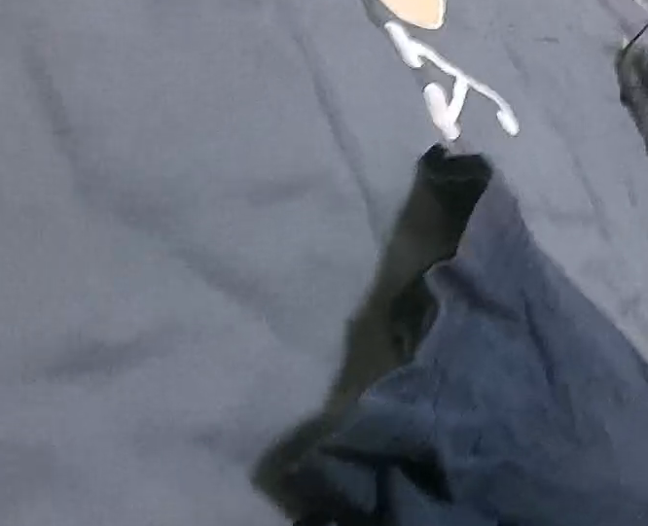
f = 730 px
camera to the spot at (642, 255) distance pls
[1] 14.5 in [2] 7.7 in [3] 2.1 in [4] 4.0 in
[1]
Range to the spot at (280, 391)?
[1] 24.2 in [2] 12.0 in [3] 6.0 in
[3]
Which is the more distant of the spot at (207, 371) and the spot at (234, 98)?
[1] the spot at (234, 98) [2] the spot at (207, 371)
[1]
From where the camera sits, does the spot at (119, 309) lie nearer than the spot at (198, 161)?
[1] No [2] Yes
[2]
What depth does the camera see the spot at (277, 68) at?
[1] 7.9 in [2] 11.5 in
[1]
